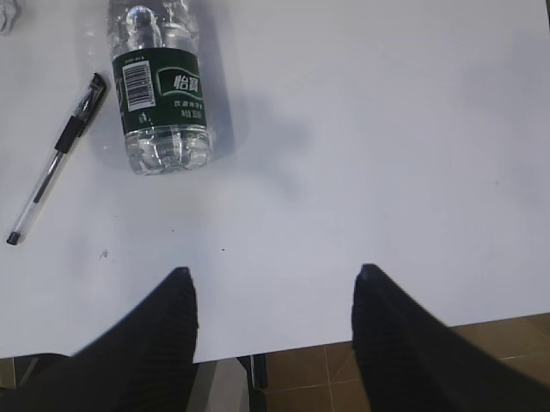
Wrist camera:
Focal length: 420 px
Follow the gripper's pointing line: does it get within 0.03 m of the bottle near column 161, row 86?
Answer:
no
